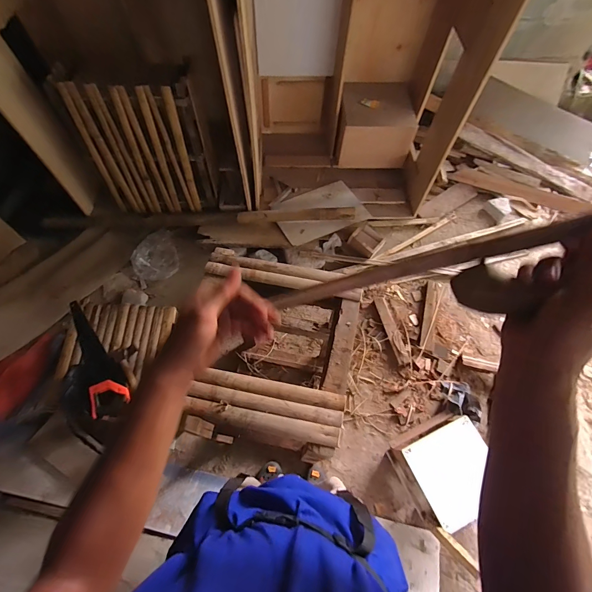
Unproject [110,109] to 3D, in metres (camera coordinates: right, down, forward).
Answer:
(-0.757, -0.759, 1.278)

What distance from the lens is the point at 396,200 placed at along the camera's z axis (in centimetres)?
186.4

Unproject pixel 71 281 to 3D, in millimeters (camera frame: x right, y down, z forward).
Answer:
(-1188, -76, 1678)

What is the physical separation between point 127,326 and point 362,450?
1.07m

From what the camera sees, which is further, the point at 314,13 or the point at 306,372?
the point at 314,13

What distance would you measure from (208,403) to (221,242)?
1.13 meters

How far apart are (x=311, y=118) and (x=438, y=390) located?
5.700 ft

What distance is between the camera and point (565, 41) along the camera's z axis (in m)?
1.79

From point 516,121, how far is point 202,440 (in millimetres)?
2554

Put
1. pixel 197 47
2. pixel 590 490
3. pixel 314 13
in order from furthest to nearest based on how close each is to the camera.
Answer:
pixel 197 47, pixel 314 13, pixel 590 490

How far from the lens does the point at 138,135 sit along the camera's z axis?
1379 millimetres

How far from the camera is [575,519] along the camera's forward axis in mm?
265

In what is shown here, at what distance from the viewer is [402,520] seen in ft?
4.18

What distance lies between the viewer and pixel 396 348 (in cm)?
152.1

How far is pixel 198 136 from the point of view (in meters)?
1.42

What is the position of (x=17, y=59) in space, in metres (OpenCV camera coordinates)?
(-1.173, -0.996, 1.311)

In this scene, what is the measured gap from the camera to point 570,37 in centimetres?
178.3

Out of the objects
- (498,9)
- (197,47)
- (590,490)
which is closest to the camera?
(498,9)

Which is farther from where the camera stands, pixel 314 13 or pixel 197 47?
pixel 197 47

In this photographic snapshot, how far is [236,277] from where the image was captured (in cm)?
34.0

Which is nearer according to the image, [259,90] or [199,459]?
[199,459]

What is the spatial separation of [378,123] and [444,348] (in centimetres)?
125.1

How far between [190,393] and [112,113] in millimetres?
1243
